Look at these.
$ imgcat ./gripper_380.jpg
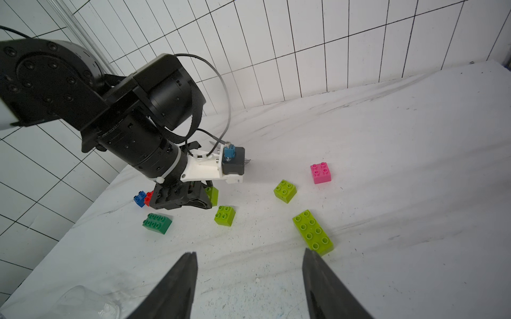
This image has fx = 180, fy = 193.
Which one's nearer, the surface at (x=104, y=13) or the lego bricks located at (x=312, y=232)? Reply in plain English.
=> For the surface at (x=104, y=13) versus the lego bricks located at (x=312, y=232), closer to the camera is the lego bricks located at (x=312, y=232).
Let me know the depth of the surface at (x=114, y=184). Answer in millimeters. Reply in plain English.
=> The camera sees the surface at (x=114, y=184) at a depth of 643 millimetres.
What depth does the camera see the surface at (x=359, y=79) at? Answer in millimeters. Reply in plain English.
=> Relative to the camera, the surface at (x=359, y=79) sits at a depth of 522 millimetres.
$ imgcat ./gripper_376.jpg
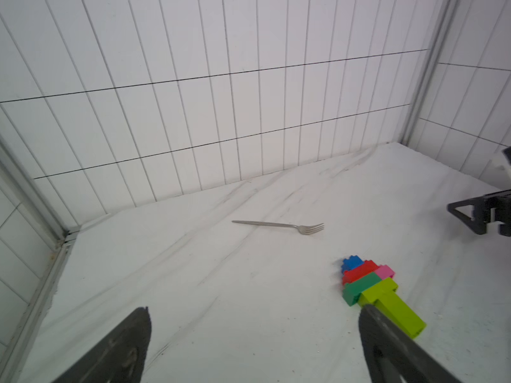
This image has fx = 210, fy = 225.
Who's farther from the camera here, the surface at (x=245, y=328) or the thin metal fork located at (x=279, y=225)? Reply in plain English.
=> Checking the surface at (x=245, y=328) against the thin metal fork located at (x=279, y=225), the farther from the camera turns out to be the thin metal fork located at (x=279, y=225).
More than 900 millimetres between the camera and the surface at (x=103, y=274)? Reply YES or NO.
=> NO
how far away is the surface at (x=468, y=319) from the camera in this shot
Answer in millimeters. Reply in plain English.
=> From where the picture was taken, the surface at (x=468, y=319) is about 344 millimetres away.
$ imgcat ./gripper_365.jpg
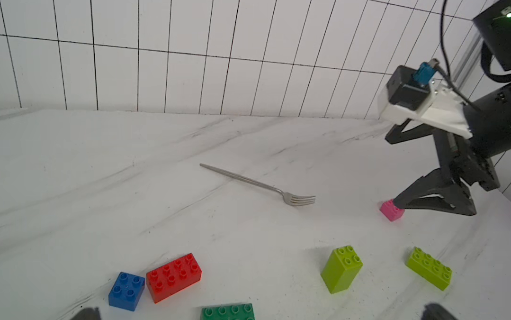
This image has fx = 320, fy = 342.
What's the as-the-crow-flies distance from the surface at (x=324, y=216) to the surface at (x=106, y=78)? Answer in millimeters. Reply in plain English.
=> The 3D distance between the surface at (x=324, y=216) and the surface at (x=106, y=78) comes to 496 millimetres.
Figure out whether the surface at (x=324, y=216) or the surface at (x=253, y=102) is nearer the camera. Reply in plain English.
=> From the camera's viewpoint, the closer of the surface at (x=253, y=102) and the surface at (x=324, y=216) is the surface at (x=324, y=216).
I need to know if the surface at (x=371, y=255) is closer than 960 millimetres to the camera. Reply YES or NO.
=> YES
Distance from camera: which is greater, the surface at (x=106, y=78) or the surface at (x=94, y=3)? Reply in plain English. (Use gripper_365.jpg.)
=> Checking the surface at (x=106, y=78) against the surface at (x=94, y=3), the farther from the camera turns out to be the surface at (x=106, y=78).
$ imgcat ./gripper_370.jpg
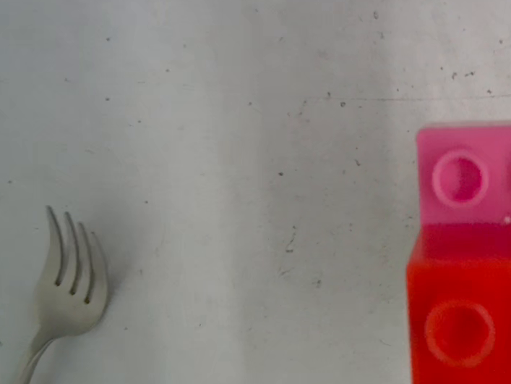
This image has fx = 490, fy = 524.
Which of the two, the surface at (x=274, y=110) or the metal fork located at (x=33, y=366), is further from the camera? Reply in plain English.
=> Of the surface at (x=274, y=110) and the metal fork located at (x=33, y=366), the more remote from the camera is the metal fork located at (x=33, y=366).
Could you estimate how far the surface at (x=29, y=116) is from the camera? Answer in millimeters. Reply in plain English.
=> Looking through the camera, the surface at (x=29, y=116) is about 211 millimetres away.
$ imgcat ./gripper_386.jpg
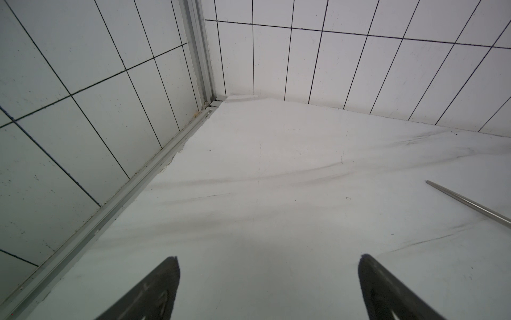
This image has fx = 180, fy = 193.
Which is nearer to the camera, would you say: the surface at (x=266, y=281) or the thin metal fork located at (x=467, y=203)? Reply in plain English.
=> Of the surface at (x=266, y=281) and the thin metal fork located at (x=467, y=203), the lower depth value goes to the surface at (x=266, y=281).
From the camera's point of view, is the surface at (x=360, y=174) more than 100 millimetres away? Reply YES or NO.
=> YES
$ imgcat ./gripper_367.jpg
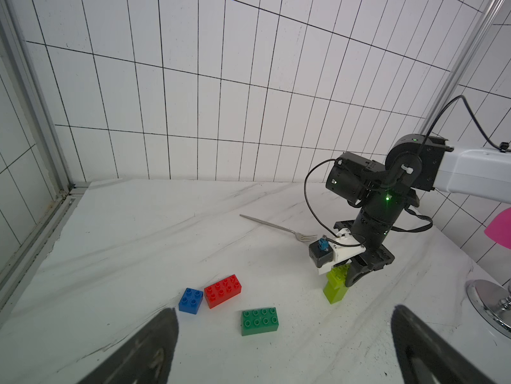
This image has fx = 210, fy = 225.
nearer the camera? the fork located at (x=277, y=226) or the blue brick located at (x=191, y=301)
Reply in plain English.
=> Checking the fork located at (x=277, y=226) against the blue brick located at (x=191, y=301), the one with less depth is the blue brick.
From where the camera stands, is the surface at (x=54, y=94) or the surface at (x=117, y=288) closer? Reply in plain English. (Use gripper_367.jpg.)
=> Out of the surface at (x=54, y=94) and the surface at (x=117, y=288), closest to the camera is the surface at (x=117, y=288).
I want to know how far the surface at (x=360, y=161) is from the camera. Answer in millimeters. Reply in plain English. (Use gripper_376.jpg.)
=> Looking through the camera, the surface at (x=360, y=161) is about 725 millimetres away.
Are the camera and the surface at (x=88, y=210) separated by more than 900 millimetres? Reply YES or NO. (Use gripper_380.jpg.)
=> NO
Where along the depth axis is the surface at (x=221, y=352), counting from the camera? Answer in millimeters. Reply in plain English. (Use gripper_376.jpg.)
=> Relative to the camera, the surface at (x=221, y=352) sits at a depth of 312 millimetres.
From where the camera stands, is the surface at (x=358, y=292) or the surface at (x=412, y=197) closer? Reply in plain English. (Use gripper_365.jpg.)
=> When the surface at (x=358, y=292) and the surface at (x=412, y=197) are compared by distance to the camera, the closer is the surface at (x=412, y=197).
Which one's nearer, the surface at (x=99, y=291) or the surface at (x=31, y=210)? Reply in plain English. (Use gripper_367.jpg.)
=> Between the surface at (x=99, y=291) and the surface at (x=31, y=210), the one more in the foreground is the surface at (x=99, y=291).
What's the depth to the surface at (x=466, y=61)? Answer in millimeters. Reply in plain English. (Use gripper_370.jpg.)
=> From the look of it, the surface at (x=466, y=61) is 150 millimetres from the camera.
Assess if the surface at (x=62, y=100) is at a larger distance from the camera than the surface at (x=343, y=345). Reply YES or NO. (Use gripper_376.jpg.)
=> YES
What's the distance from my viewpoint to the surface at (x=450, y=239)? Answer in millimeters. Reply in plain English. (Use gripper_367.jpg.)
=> The surface at (x=450, y=239) appears at a camera distance of 732 millimetres.
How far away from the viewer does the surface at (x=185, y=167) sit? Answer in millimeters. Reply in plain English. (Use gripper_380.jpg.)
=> The camera depth at the surface at (x=185, y=167) is 266 millimetres.
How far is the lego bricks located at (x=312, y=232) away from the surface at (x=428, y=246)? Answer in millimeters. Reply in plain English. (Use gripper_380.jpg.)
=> The actual distance between the lego bricks located at (x=312, y=232) and the surface at (x=428, y=246) is close to 144 millimetres.
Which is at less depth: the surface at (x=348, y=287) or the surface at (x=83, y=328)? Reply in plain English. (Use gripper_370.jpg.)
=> Looking at the surface at (x=348, y=287) and the surface at (x=83, y=328), the camera sits closer to the surface at (x=348, y=287).
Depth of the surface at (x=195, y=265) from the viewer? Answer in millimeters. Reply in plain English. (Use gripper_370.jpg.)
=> From the lens, the surface at (x=195, y=265) is about 201 millimetres away.
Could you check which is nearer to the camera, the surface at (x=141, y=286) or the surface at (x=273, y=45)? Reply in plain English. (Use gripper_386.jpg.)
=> Between the surface at (x=141, y=286) and the surface at (x=273, y=45), the lens is nearest to the surface at (x=141, y=286).
